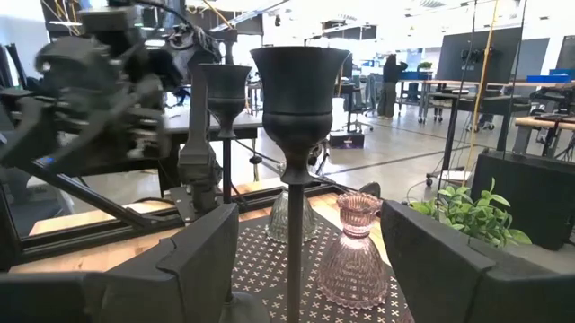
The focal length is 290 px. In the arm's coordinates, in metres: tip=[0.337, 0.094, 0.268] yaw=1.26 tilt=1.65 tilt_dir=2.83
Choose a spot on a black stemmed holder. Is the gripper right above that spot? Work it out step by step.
Black stemmed holder: at (298, 70)
Going straight down, the gripper lands at: (311, 214)
Error right in the image ≈ -0.005 m
Error up in the image ≈ -0.009 m, after correcting for the viewing angle (in raw pixels, the point is above the landing spot)
Image right, in the arm's axes = (cos(yaw), sin(yaw)) = (cos(1.26), sin(1.26)) = (0.306, 0.952)
Image up, in the arm's axes = (-sin(yaw), cos(yaw)) = (-0.952, 0.306)
Move = error right × image right + error up × image up = -0.005 × (0.306, 0.952) + (-0.009) × (-0.952, 0.306) = (0.007, -0.008) m
New position = tip + move = (0.337, 0.094) + (0.007, -0.008) = (0.344, 0.086) m
Length of the move = √(0.007² + (-0.008)²) = 0.011 m
Lined up (within 0.02 m)? 0.011 < 0.02, so yes
